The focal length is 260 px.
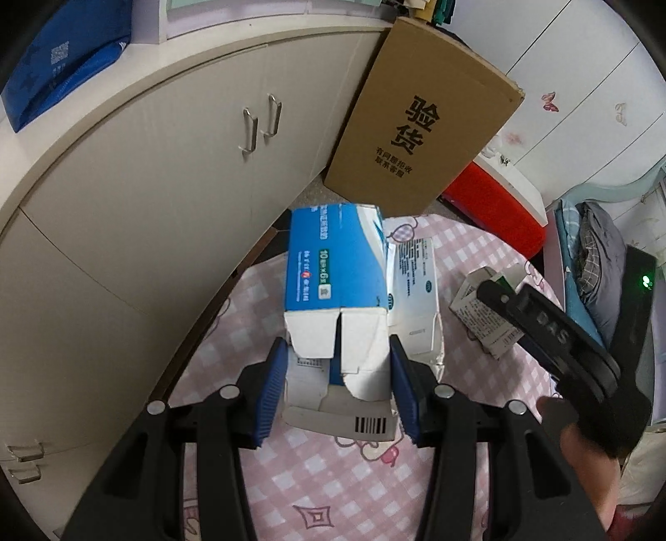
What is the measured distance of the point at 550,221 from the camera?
3.704 ft

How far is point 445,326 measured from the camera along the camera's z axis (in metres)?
0.201

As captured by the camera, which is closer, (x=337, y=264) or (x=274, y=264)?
(x=337, y=264)

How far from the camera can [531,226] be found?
1065 mm

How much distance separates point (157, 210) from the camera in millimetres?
300

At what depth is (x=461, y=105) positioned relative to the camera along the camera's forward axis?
0.568 meters

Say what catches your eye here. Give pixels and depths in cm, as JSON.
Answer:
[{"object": "white carton", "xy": [414, 291], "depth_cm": 13.4}, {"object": "torn blue medicine box", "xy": [335, 266], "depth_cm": 11.6}, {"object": "pink checked cloth", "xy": [333, 479], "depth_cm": 13.3}]

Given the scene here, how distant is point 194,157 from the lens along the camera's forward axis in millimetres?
306

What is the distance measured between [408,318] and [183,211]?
15.73 inches

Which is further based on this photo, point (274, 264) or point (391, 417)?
point (274, 264)

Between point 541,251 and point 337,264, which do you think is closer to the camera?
point 337,264

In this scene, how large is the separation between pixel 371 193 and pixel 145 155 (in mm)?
930

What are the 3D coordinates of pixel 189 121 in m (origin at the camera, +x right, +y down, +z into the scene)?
(-0.188, -0.203, 0.246)

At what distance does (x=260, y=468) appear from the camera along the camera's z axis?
0.124m

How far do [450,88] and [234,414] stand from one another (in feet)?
2.766

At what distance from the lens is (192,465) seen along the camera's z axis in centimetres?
11.1

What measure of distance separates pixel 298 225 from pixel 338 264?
3.3 centimetres

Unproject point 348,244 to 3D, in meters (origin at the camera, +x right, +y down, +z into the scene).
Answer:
(0.006, -0.016, 0.120)
